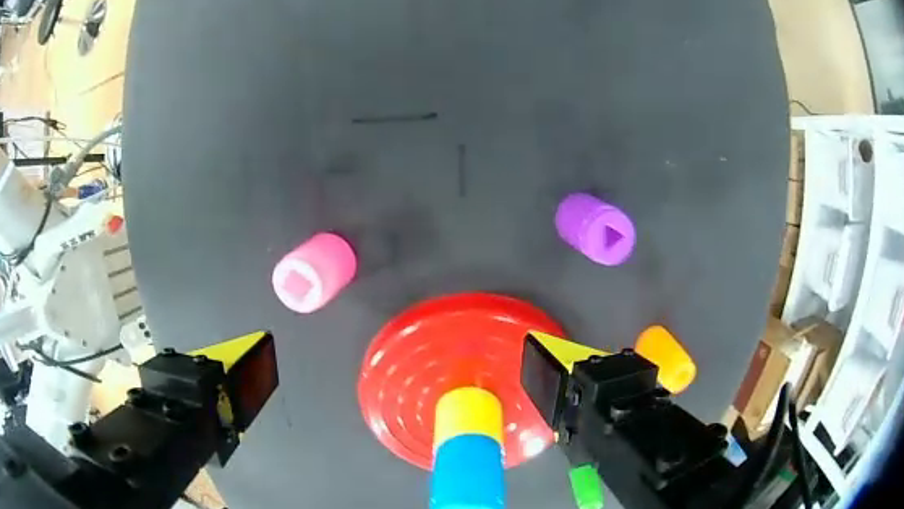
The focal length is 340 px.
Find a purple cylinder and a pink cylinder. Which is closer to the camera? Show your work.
Purple cylinder: at (593, 227), depth ≈ 16.3 cm
Pink cylinder: at (316, 269), depth ≈ 18.8 cm
Comparison: 16.3 < 18.8
Closer: purple cylinder
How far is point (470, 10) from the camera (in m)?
0.19
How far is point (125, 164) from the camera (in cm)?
26.6
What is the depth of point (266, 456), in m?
0.31
